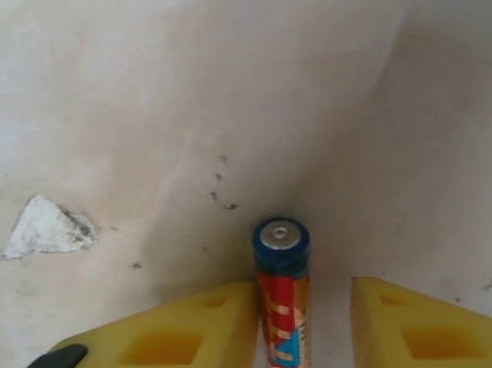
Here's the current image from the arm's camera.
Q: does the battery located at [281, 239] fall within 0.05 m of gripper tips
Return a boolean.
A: true
